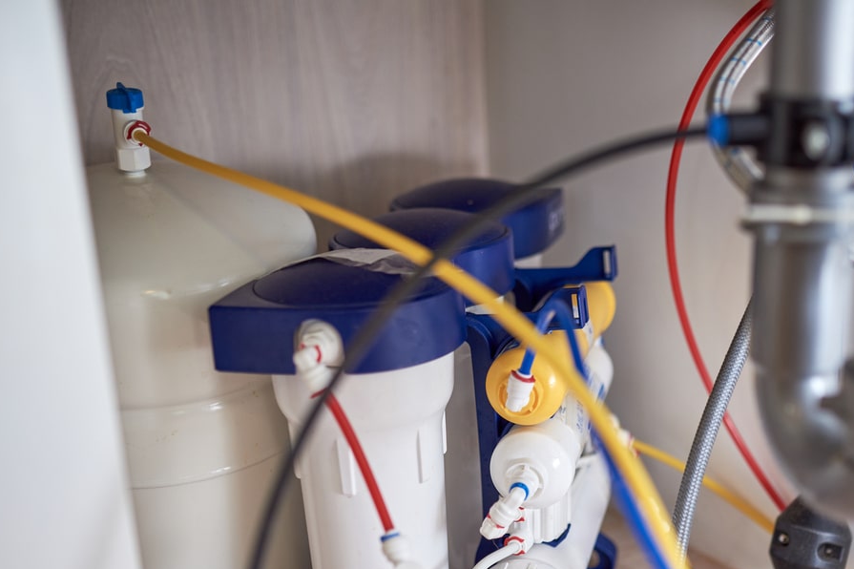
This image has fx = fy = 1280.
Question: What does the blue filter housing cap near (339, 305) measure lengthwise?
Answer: Approx. 17.6 centimetres.

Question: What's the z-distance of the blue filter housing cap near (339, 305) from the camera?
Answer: Approx. 89.0 centimetres.

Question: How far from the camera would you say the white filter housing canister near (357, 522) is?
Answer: Approx. 95.3 centimetres.

